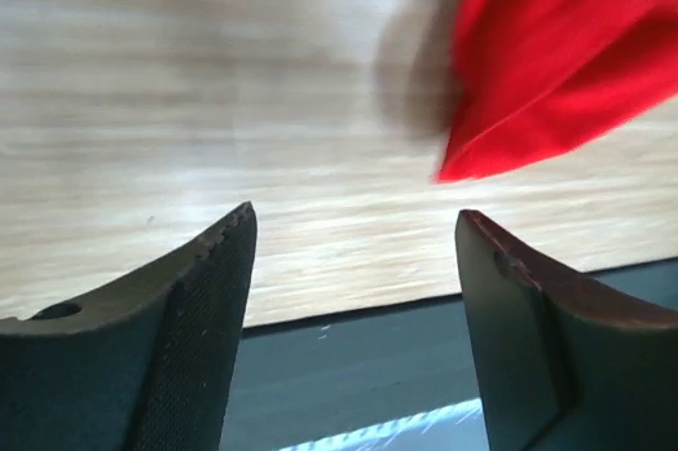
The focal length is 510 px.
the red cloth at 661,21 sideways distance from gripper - 4.0 inches to the right
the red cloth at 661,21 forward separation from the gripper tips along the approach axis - 2.4 inches
